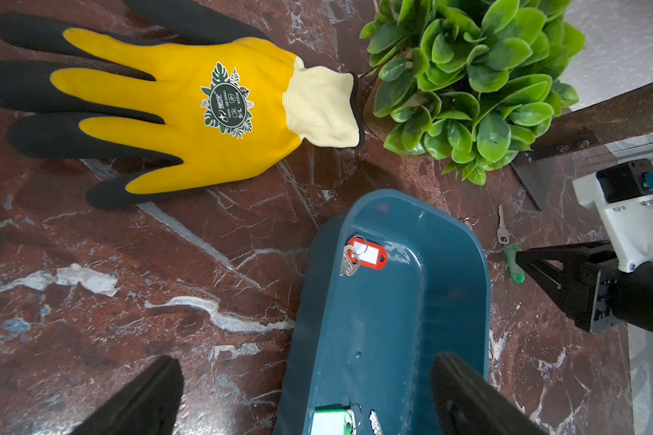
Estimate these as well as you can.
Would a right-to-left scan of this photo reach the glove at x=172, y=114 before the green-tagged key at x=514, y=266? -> no
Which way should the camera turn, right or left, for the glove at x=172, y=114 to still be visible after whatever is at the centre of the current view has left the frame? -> left
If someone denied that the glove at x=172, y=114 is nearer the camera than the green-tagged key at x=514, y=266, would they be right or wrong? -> wrong
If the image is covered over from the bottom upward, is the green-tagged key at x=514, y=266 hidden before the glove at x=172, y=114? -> yes
